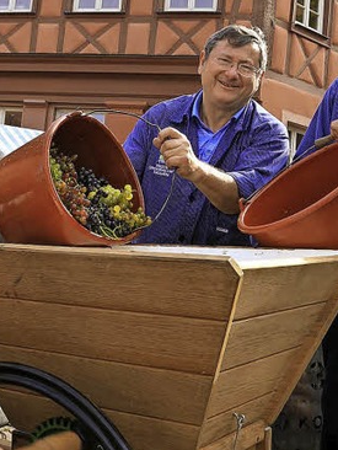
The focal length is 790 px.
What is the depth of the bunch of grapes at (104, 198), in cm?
179.5
